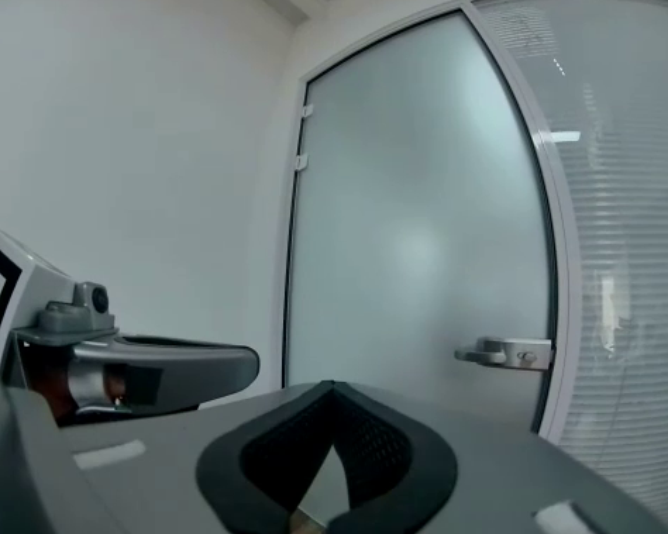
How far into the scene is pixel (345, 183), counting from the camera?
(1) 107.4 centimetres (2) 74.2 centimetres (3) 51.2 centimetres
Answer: 2
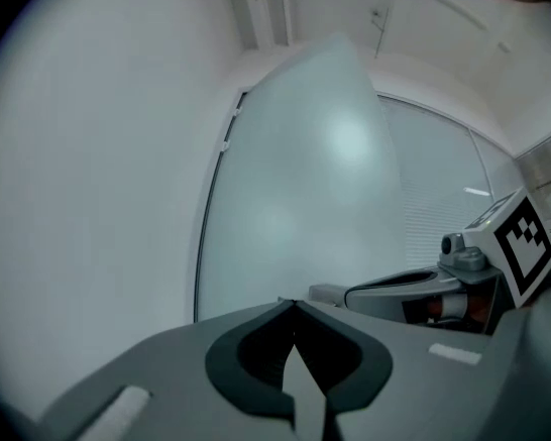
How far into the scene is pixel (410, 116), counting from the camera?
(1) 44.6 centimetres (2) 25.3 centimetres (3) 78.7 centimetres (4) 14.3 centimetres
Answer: 3
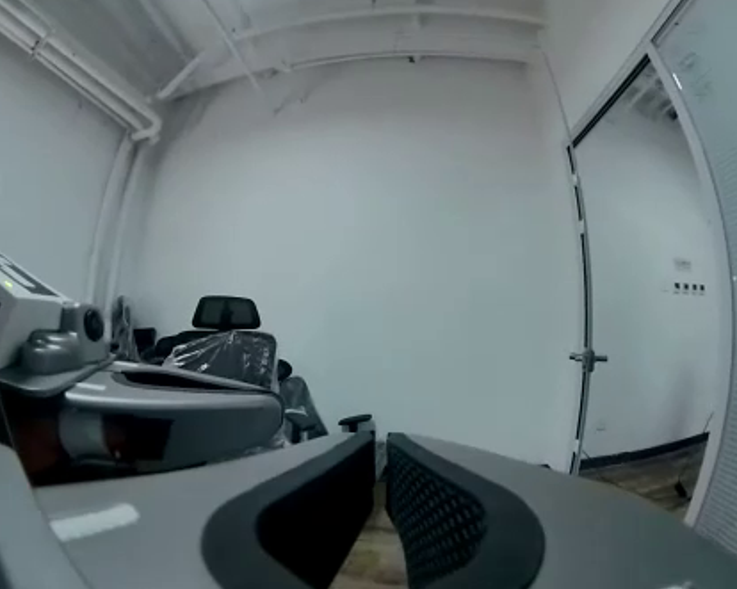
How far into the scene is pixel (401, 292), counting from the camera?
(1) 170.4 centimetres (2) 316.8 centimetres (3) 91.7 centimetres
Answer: 1
